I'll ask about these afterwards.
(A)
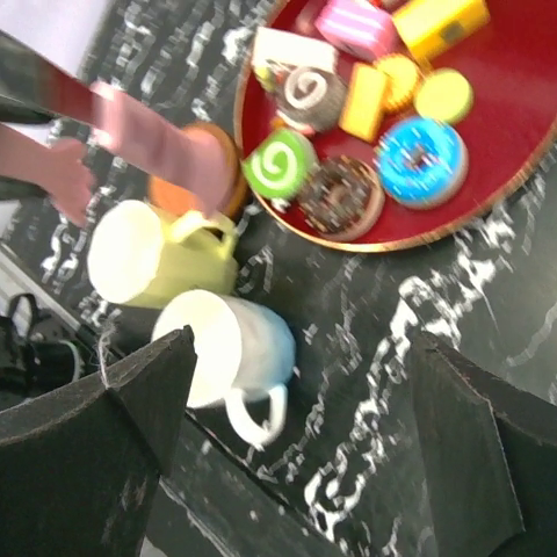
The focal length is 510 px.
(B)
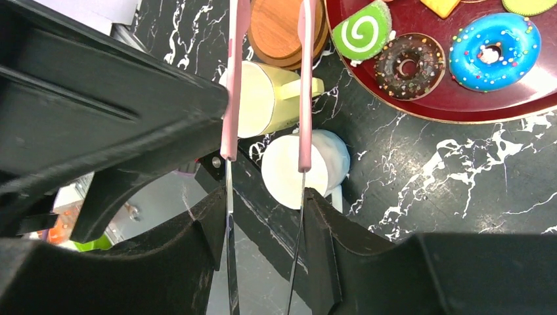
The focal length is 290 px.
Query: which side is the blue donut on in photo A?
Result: right
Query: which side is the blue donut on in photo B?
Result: right
